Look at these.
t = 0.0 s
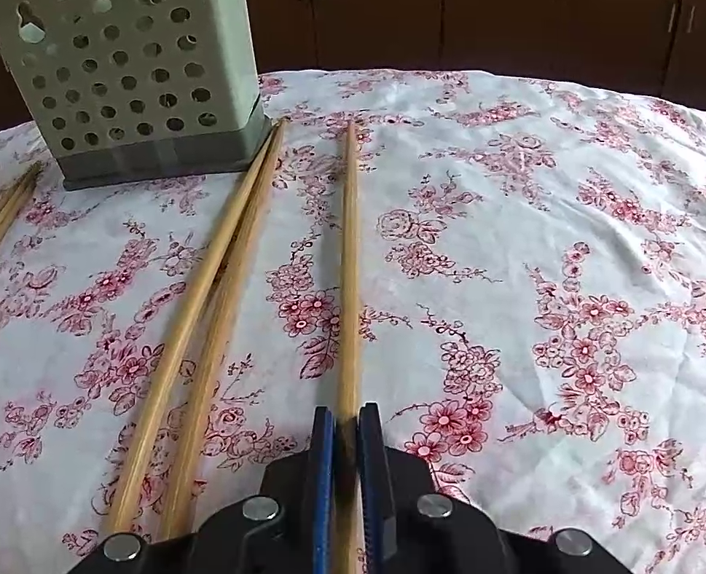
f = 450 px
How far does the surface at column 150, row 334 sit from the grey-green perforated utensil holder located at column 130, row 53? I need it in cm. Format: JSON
{"estimate_cm": 13.4}
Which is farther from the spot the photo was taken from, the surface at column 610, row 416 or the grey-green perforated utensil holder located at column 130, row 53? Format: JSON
{"estimate": "grey-green perforated utensil holder located at column 130, row 53"}
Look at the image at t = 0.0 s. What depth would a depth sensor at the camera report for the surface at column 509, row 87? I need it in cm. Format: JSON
{"estimate_cm": 29.3}
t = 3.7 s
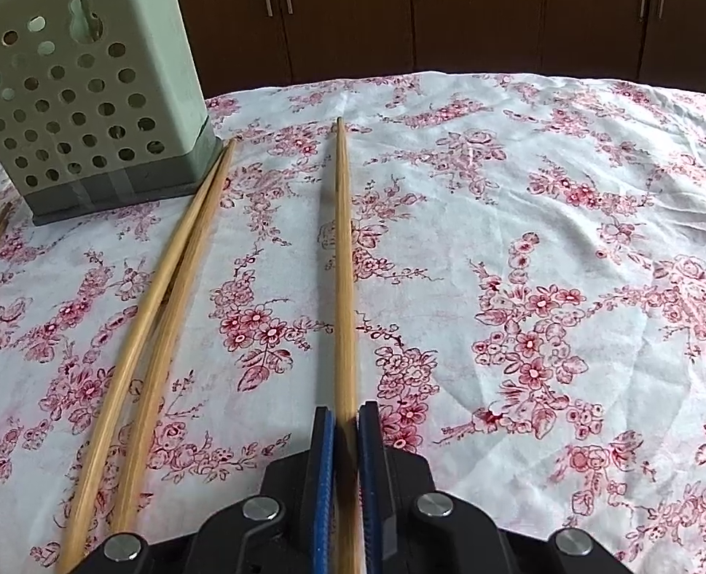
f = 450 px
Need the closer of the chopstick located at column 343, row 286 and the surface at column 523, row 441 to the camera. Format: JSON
{"estimate": "surface at column 523, row 441"}
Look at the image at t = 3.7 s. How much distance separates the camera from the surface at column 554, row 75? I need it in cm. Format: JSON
{"estimate_cm": 126.1}
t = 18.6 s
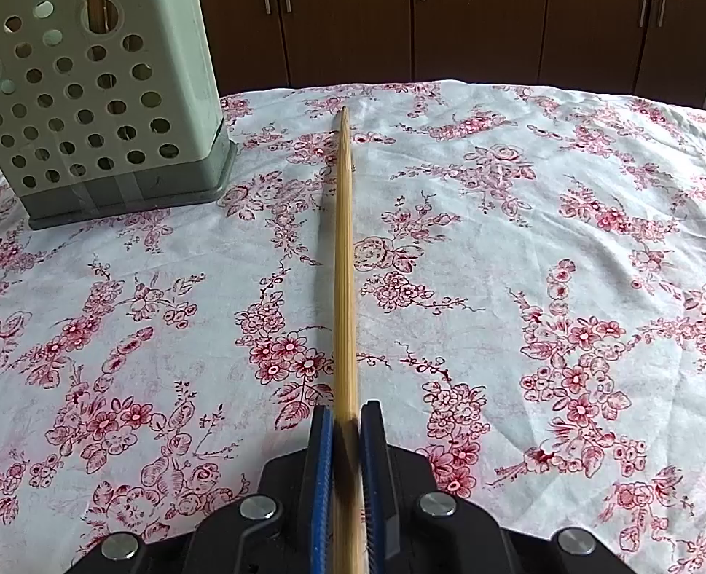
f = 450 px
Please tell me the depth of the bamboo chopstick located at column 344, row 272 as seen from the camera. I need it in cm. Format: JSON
{"estimate_cm": 16.7}
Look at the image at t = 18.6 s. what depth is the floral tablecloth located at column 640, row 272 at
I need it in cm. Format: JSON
{"estimate_cm": 17.0}
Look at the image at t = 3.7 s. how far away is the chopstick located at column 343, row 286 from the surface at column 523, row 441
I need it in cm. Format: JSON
{"estimate_cm": 8.3}
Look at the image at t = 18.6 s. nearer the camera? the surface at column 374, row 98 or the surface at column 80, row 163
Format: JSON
{"estimate": "surface at column 80, row 163"}
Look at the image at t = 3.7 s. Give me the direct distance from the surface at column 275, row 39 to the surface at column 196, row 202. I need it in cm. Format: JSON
{"estimate_cm": 121.7}
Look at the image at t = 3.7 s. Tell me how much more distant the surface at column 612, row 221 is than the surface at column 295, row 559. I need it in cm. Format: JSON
{"estimate_cm": 12.1}
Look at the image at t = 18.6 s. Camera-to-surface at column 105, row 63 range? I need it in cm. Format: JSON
{"estimate_cm": 15.6}
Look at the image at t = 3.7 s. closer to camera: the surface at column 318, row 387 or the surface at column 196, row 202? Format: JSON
{"estimate": "surface at column 318, row 387"}
